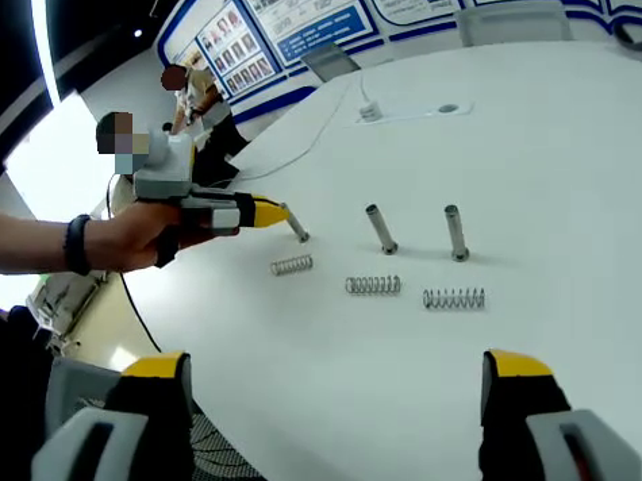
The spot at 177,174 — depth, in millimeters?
254
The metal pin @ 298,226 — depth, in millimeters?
358
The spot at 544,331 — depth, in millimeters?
152
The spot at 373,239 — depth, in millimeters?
312
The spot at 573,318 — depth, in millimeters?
142
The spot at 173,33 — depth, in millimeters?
2909
